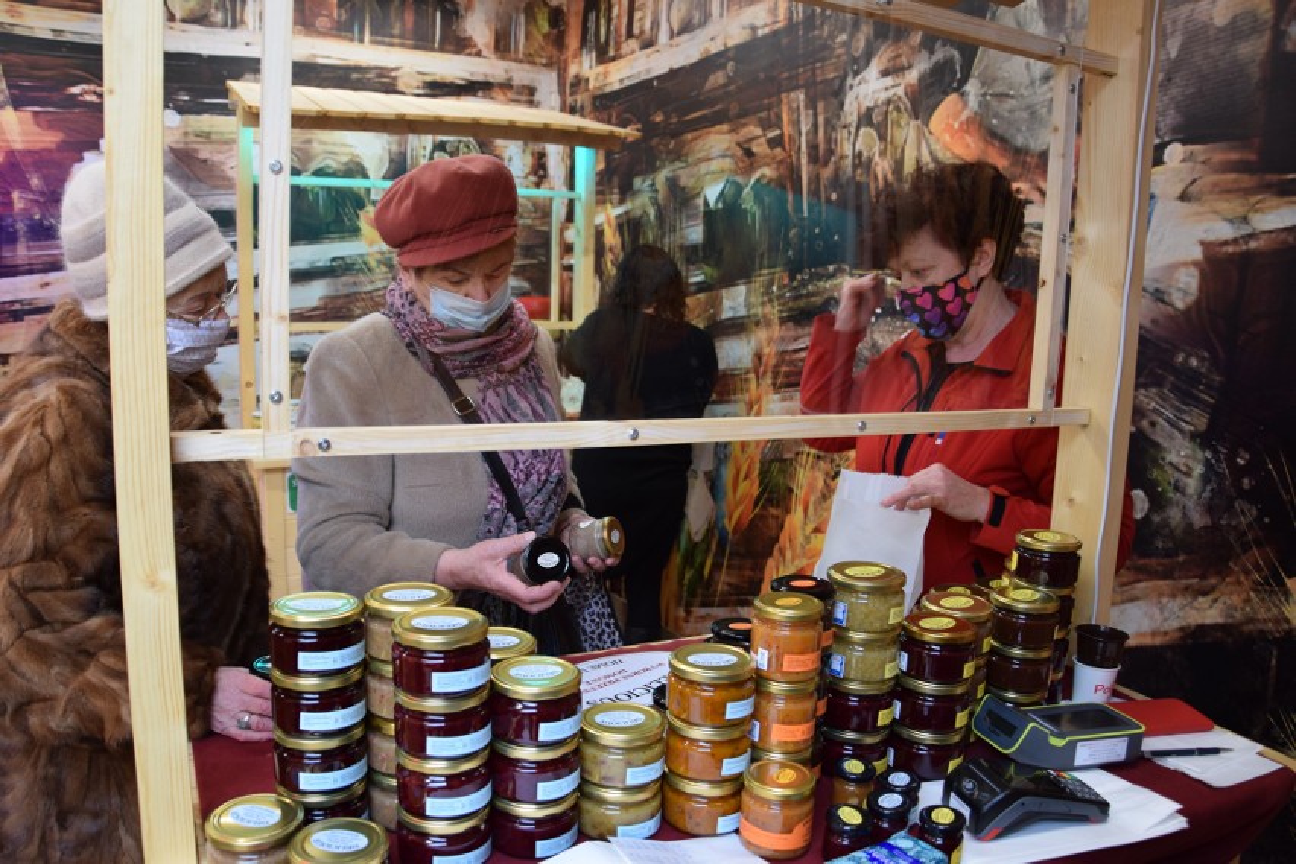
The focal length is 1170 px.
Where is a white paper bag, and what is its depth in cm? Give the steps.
Location: (875, 530)
Edges: (837, 478), (921, 594)
Size in pixels = sqrt((921 - 837)^2 + (594 - 478)^2) = 143 px
Actual size: about 21.3 cm
Distance from the camera = focal length * actual size / size in pixels = 1170 * 21.3 / 143 = 174.3 cm
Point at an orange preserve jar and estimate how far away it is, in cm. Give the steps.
Location: (787, 636)
Edges: (785, 592), (790, 680)
Size in pixels = sqrt((790 - 785)^2 + (680 - 592)^2) = 88 px
Actual size: about 9.3 cm
Distance from the camera = focal length * actual size / size in pixels = 1170 * 9.3 / 88 = 123.6 cm
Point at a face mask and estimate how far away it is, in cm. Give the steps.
Location: (939, 306)
Edges: (905, 317), (980, 286)
Size in pixels = sqrt((980 - 905)^2 + (317 - 286)^2) = 81 px
Actual size: about 10.8 cm
Distance from the camera = focal length * actual size / size in pixels = 1170 * 10.8 / 81 = 156.0 cm
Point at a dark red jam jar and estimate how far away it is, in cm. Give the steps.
Location: (440, 651)
Edges: (391, 657), (489, 647)
Size in pixels = sqrt((489 - 391)^2 + (657 - 647)^2) = 99 px
Actual size: about 9.1 cm
Distance from the camera = focal length * actual size / size in pixels = 1170 * 9.1 / 99 = 107.5 cm
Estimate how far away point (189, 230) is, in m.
1.126
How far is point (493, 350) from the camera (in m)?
1.333
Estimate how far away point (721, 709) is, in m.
1.193
